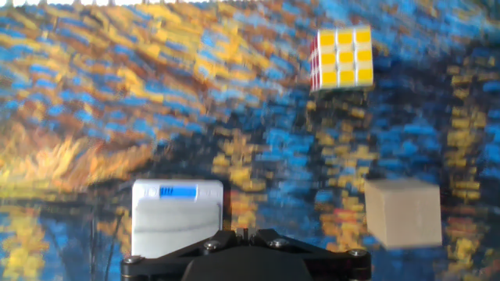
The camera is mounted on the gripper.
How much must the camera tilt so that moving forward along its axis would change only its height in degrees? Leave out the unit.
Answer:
3
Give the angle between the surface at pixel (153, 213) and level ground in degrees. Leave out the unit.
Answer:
4
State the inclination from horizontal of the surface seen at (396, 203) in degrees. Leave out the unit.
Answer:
2
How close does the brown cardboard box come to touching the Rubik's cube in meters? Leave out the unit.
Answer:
0.11
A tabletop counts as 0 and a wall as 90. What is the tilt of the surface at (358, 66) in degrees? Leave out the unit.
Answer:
1
